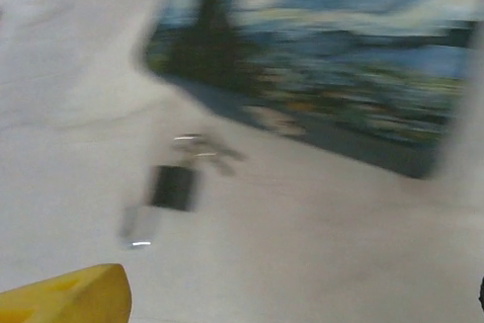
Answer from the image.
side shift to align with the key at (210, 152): 6.5 centimeters left.
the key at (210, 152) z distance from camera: 27.5 centimeters.
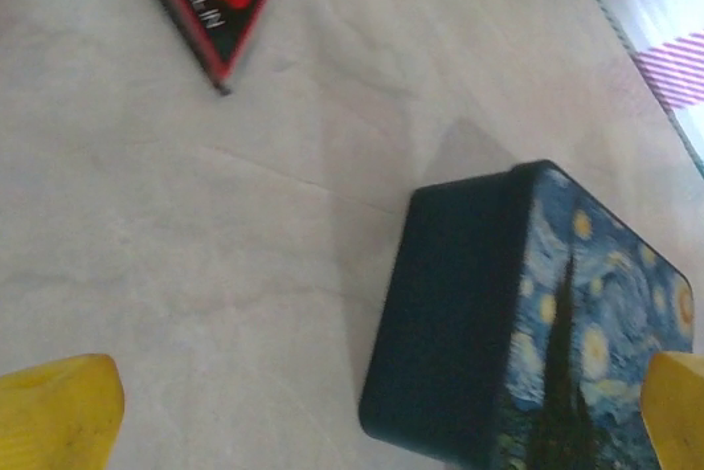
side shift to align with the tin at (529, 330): 5.7 centimeters right.
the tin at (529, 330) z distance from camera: 19.5 centimeters.
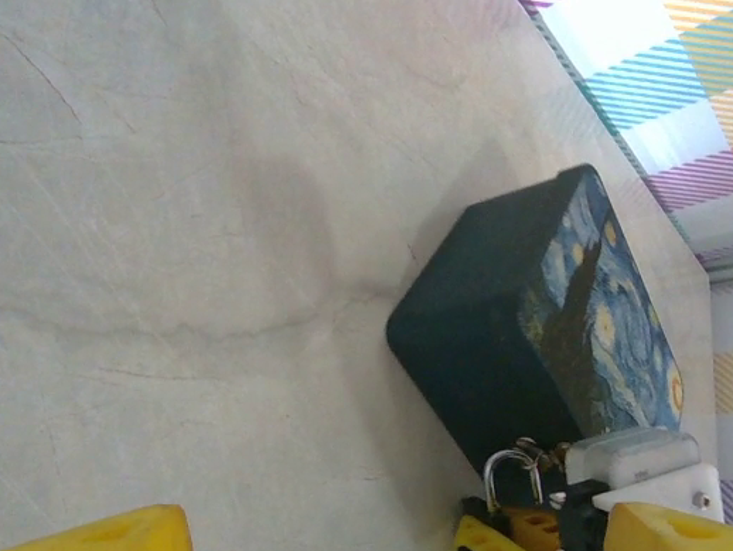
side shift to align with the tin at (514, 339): 4.8 centimeters right.
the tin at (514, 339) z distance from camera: 21.9 centimeters.
